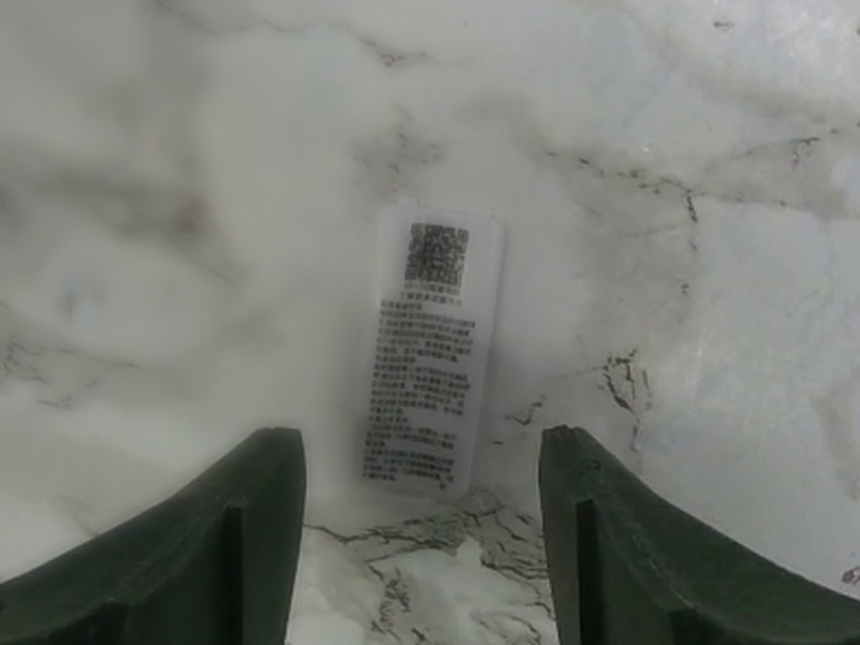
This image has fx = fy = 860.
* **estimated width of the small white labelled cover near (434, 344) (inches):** 0.9
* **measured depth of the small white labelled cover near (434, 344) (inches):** 6.6
